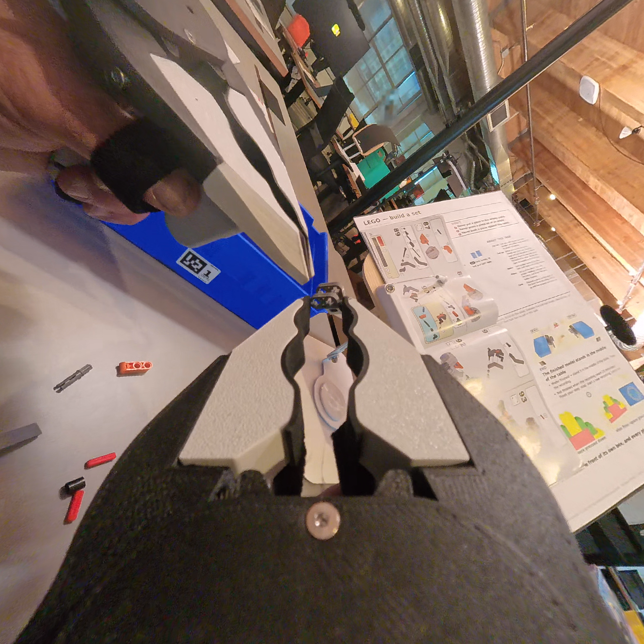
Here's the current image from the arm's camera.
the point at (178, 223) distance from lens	14.4 cm
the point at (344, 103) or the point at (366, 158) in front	the point at (344, 103)
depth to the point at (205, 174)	11.4 cm
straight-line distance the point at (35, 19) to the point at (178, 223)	7.7 cm
